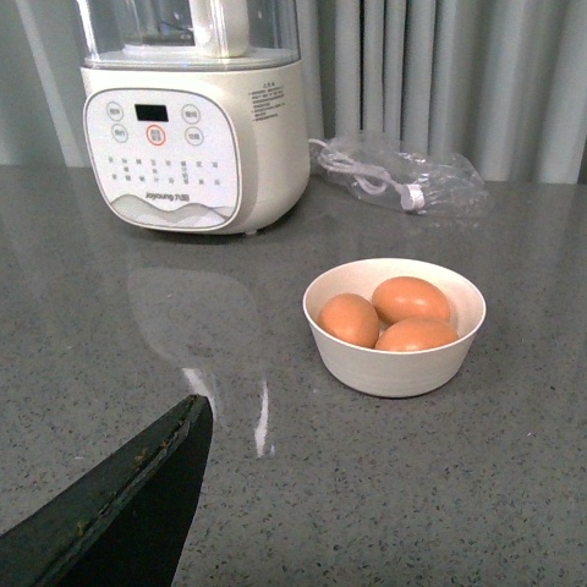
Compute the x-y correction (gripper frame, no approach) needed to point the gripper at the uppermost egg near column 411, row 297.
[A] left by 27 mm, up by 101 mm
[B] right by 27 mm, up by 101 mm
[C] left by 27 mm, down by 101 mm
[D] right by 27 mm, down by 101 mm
[D] right by 27 mm, down by 101 mm
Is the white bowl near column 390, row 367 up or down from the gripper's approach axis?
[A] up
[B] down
[B] down
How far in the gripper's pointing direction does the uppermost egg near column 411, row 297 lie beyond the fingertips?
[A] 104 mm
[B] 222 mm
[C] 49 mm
[B] 222 mm
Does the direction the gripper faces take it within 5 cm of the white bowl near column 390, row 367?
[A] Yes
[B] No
[B] No
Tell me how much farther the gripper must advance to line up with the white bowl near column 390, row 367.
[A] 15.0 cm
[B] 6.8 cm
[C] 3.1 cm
[A] 15.0 cm
